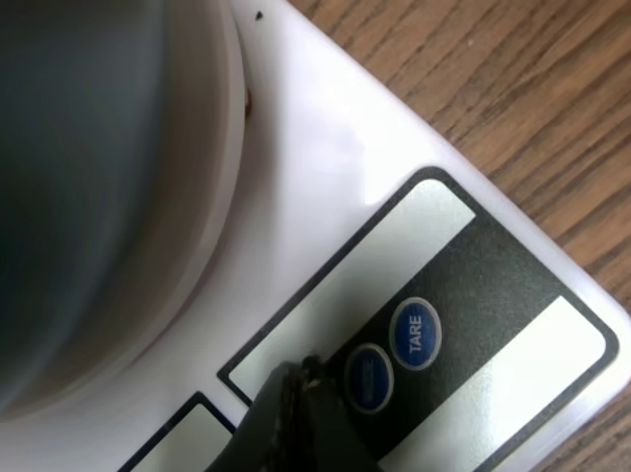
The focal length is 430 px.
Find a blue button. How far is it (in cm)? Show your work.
Location: (368, 378)
Endpoints: (369, 344), (369, 413)
Size in pixels = 413 − 344 = 69 px
Real size ≈ 1.5 cm
Depth = focal length × real size / size in pixels = 430 × 1.5 / 69 = 9.3 cm
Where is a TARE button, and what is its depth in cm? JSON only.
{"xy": [416, 335], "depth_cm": 9.2}
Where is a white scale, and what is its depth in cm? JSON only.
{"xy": [315, 172], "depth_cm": 9.5}
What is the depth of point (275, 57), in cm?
9.8
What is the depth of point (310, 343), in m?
0.10
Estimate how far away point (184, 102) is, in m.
0.09
